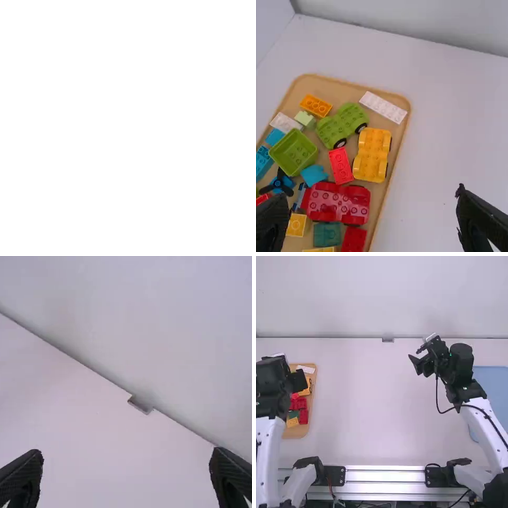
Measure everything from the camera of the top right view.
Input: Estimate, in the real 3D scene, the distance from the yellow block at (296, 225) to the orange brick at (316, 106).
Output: The distance of the yellow block at (296, 225) from the orange brick at (316, 106) is about 21.6 cm.
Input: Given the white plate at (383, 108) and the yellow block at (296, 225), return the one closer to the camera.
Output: When the white plate at (383, 108) and the yellow block at (296, 225) are compared by distance to the camera, the closer is the yellow block.
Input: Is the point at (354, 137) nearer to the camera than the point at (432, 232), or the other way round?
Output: Between the point at (432, 232) and the point at (354, 137), the lens is nearest to the point at (432, 232).
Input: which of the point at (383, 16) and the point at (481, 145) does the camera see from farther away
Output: Between the point at (383, 16) and the point at (481, 145), the more distant from the lens is the point at (383, 16).
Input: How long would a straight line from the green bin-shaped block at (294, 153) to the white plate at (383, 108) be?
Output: The distance from the green bin-shaped block at (294, 153) to the white plate at (383, 108) is 18.6 cm.
